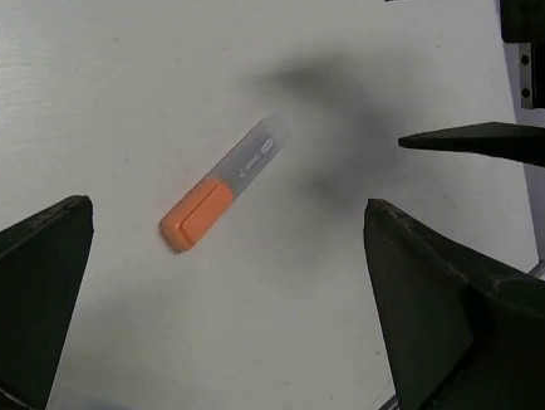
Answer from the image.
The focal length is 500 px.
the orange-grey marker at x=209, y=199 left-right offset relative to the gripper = 1.5 cm left
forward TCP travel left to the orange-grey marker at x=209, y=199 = 8.1 cm
